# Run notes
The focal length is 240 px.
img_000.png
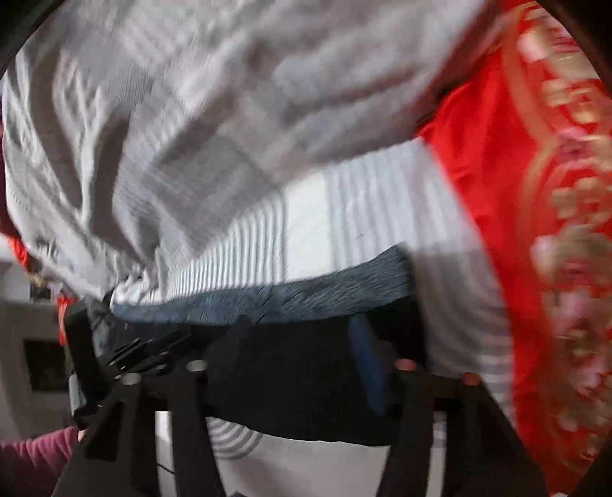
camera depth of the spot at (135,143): 0.194 m
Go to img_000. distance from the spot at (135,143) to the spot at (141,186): 0.067 m
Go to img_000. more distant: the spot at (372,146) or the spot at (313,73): The spot at (372,146)
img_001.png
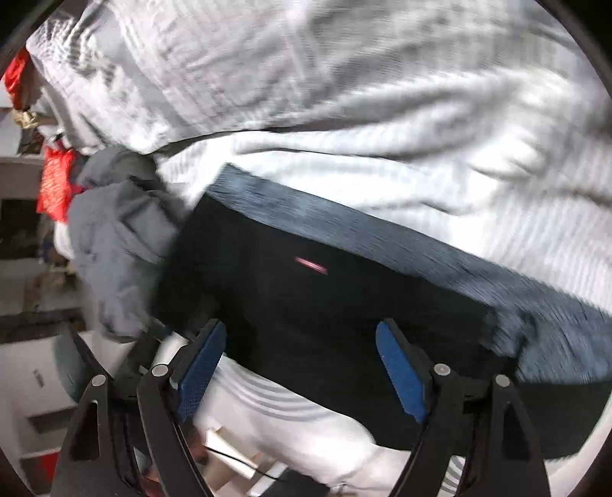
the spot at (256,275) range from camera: 0.260 m
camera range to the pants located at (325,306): 0.230 m
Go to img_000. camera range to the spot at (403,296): 0.161 m
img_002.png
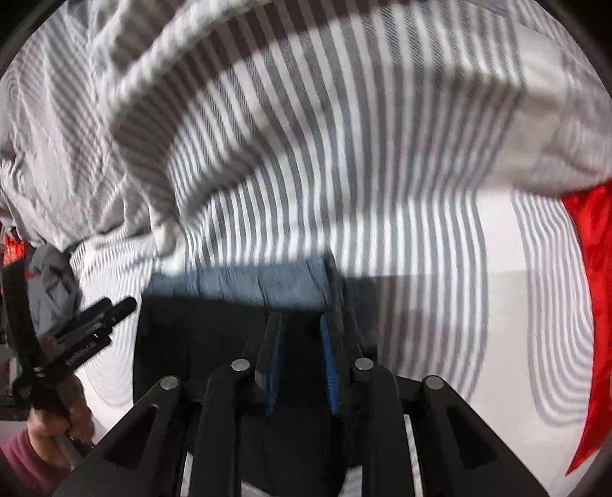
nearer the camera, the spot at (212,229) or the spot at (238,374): The spot at (238,374)
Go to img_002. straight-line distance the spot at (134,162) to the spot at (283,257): 0.190 m
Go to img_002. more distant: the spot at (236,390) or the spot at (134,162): The spot at (134,162)
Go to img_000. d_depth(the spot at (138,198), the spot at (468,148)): 0.120 m
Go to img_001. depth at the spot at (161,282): 0.287 m
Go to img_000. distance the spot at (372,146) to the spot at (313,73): 0.100 m
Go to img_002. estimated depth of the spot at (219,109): 0.154 m
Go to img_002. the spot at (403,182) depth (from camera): 0.181 m
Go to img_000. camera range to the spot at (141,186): 0.246 m
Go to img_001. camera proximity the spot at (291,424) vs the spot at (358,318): The spot at (358,318)
